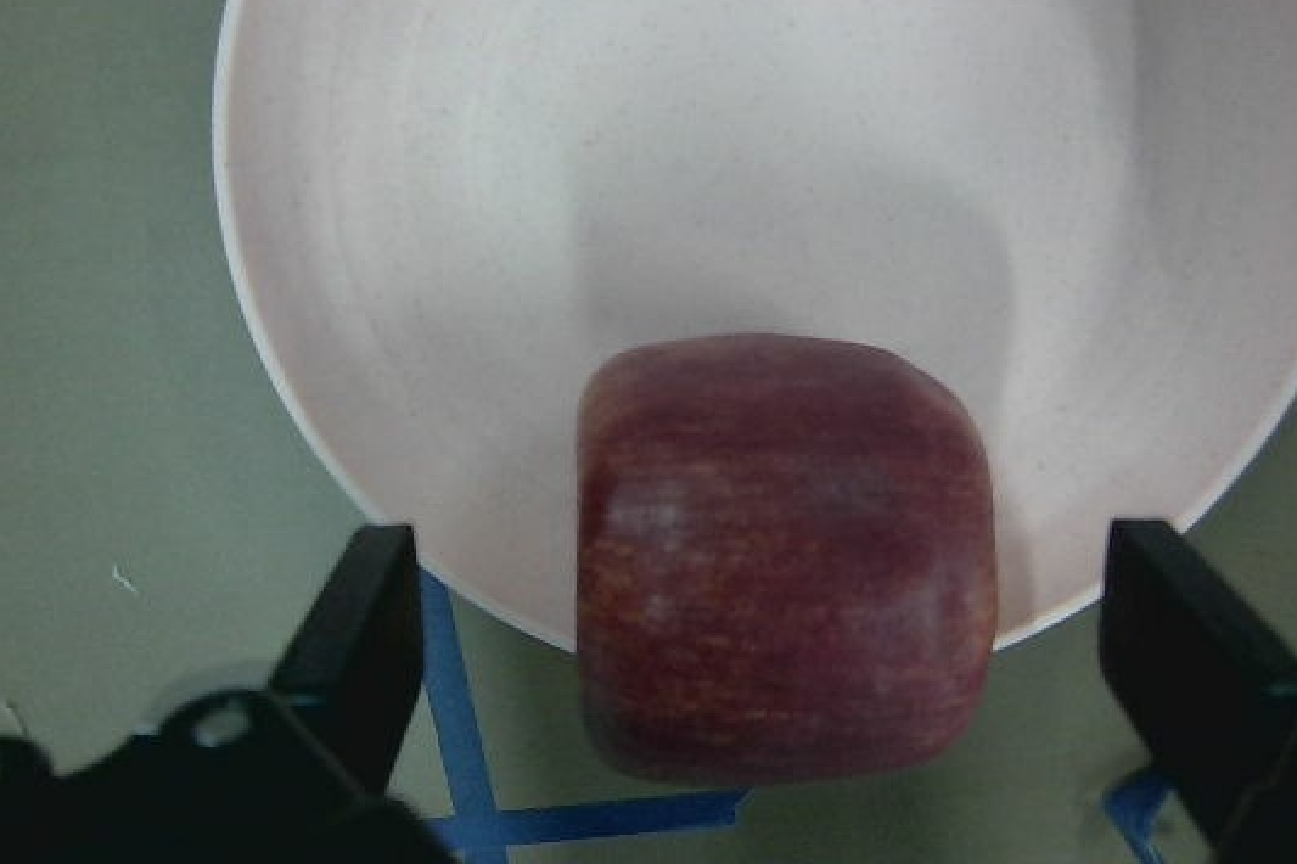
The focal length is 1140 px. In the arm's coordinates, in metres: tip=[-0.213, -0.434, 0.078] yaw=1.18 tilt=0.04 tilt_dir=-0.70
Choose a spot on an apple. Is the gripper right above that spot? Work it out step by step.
Apple: at (789, 565)
Going straight down, the gripper lands at: (758, 551)
Offset right in the image ~ 0.004 m
Offset up in the image ~ 0.001 m
Image right, in the arm's axes = (cos(yaw), sin(yaw)) = (cos(1.18), sin(1.18)) = (0.381, 0.925)
Image up, in the arm's axes = (-sin(yaw), cos(yaw)) = (-0.925, 0.381)
Move = offset right * image right + offset up * image up = 0.004 * (0.381, 0.925) + 0.001 * (-0.925, 0.381) = (0.001, 0.004) m
New position = tip + move = (-0.213, -0.434) + (0.001, 0.004) = (-0.212, -0.430) m
Length of the move = sqrt(0.001**2 + 0.004**2) = 0.004 m
Lined up (within 0.02 m)? 0.004 < 0.02, so yes
